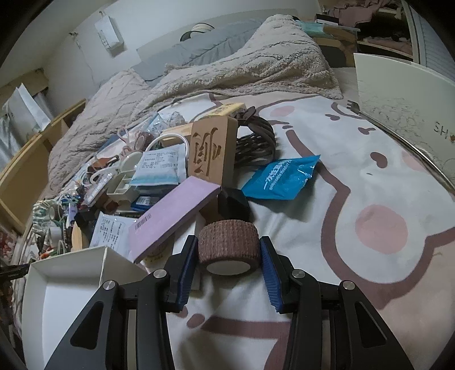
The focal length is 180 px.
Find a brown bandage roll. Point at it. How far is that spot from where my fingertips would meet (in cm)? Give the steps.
Where the fingertips would meet: pixel (230, 244), depth ≈ 12.9 cm
Brown bandage roll: pixel (229, 247), depth ≈ 9.8 cm
Ahead = object depth - fingertip depth = 9.8 - 12.9 = -3.1 cm
Right of the fingertips ≈ -0.1 cm
Down from the fingertips ≈ -0.7 cm
Distance = √(ahead² + right² + down²) = √((-3.1)² + (-0.1)² + (-0.7)²) = 3.2 cm
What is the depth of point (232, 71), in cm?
34.4
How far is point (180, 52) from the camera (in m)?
0.630
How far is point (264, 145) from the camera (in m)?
0.185
